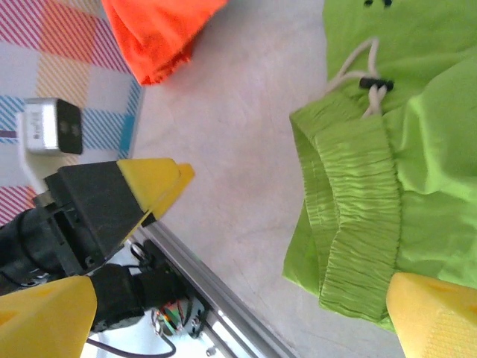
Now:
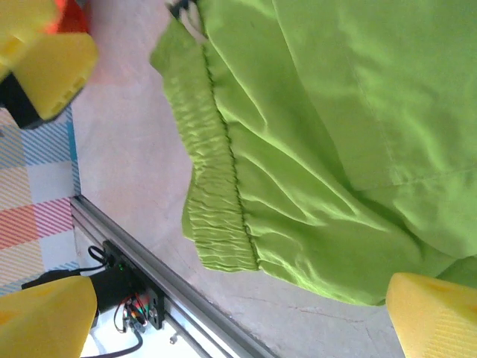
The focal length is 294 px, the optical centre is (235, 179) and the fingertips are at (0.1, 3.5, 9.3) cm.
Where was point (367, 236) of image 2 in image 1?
out of view
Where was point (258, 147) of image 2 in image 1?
[435, 215]
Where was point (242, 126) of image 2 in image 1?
[420, 196]
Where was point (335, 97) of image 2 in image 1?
out of view
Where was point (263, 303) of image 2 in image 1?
[337, 346]
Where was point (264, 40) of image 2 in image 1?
out of view
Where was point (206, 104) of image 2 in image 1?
[384, 172]
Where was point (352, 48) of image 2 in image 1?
out of view
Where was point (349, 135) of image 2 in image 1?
out of view
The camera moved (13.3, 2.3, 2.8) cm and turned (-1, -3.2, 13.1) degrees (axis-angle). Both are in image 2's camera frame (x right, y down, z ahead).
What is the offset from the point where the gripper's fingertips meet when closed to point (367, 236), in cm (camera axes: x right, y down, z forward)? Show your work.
In image 1: out of view, so can't triangulate
Estimated depth ≈ 14.9 cm
Right of the camera = (x − centre x) × depth / focal length = (367 − 235) × 14.9 / 294 = 6.7 cm
Down from the camera = (y − centre y) × depth / focal length = (236 − 179) × 14.9 / 294 = 2.9 cm
Offset = (right, down, depth) − fingertips = (6.7, 2.9, 14.9) − (0.1, 3.5, 9.3) = (6.6, -0.6, 5.6) cm
Between the fingers? no
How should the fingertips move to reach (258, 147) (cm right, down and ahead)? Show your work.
In image 1: (435, 215)
Lens distortion: small
Without the rotation = (435, 215) rotated by (1, 3.2, -13.1) degrees = (462, 161)
Parallax in x = 462 − 258 = 204 px
Pixels from centre = 462 − 235 = 227 px
Depth = (focal length × move right − pixels from centre × move ahead) / parallax = (294 × 13.3 − 227 × 2.8) / 204 = (3910.2 − 635.6) / 204 = 3274.6 / 204 = 16.1 cm
Right of the camera = (x − centre x) × depth / focal length = (258 − 235) × 16.1 / 294 = 1.3 cm
Down from the camera = (y − centre y) × depth / focal length = (147 − 179) × 16.1 / 294 = -1.8 cm
Offset = (right, down, depth) − fingertips = (1.3, -1.8, 16.1) − (0.1, 3.5, 9.3) = (1.2, -5.3, 6.8) cm
Between the fingers? no
